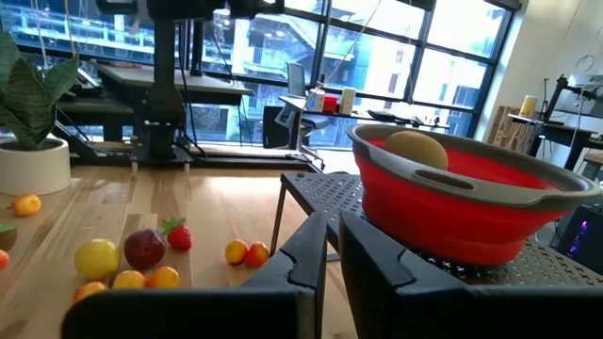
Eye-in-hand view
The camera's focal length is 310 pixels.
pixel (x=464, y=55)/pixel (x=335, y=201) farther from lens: pixel (x=464, y=55)
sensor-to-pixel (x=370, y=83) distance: 378 cm
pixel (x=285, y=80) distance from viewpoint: 351 cm
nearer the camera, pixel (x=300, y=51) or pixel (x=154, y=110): pixel (x=154, y=110)
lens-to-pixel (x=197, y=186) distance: 63 cm
